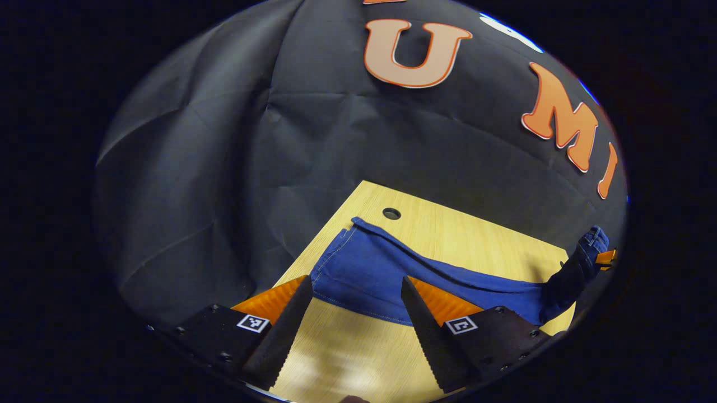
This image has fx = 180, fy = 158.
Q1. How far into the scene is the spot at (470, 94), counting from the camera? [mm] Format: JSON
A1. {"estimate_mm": 202}

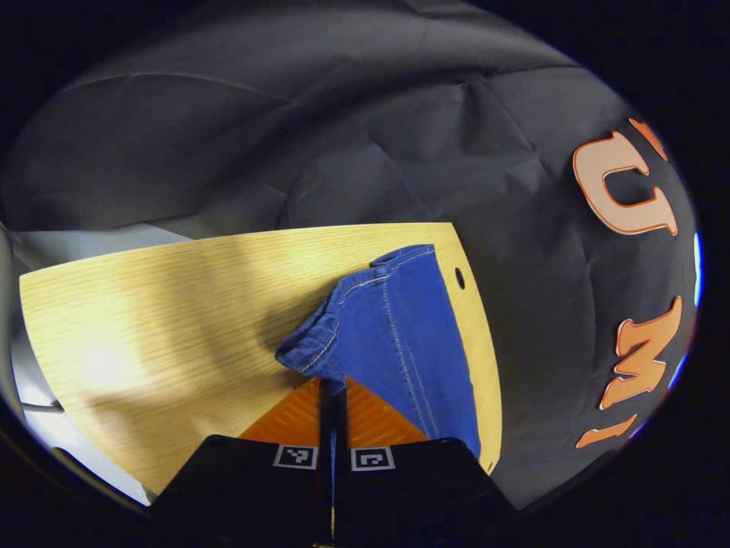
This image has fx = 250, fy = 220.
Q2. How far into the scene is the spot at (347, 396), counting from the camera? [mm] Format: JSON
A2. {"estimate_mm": 111}

